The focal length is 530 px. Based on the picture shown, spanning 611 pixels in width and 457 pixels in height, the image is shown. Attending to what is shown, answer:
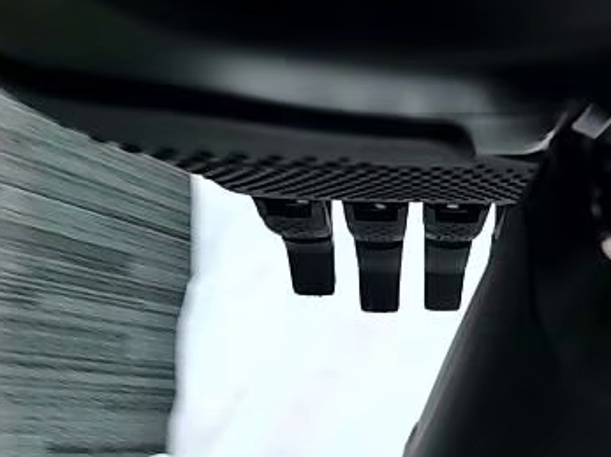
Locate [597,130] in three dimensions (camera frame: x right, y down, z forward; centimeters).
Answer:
(3.3, -1.2, 5.8)

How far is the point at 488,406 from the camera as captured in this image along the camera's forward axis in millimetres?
67

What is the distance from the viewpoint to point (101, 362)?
0.70 metres

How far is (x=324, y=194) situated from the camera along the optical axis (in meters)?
0.09

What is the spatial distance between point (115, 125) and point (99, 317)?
0.70 meters

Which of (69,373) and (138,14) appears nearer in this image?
(138,14)

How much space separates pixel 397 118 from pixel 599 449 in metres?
0.05

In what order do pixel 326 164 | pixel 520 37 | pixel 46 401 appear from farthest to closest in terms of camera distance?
pixel 46 401, pixel 326 164, pixel 520 37

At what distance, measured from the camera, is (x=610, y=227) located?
0.188 feet

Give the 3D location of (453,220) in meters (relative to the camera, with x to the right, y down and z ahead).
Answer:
(0.035, -0.002, 0.123)

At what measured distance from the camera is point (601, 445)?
2.32 inches

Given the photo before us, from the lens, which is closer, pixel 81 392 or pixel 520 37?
pixel 520 37

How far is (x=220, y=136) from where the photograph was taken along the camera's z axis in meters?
0.07

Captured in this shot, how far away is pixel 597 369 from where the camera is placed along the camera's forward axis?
2.26 inches

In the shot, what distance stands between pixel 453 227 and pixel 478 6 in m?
0.08

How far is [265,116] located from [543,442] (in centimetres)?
5.3

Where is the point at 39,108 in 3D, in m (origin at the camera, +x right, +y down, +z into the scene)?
(-0.028, -0.013, 0.069)

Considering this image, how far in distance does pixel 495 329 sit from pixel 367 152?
1.13 inches

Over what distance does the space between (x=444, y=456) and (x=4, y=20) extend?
7.1 cm

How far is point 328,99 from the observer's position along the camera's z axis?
0.196 feet

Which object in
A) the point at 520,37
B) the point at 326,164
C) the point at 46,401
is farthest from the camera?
the point at 46,401

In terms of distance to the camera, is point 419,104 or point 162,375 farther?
point 162,375

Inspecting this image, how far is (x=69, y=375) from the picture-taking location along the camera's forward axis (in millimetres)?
672
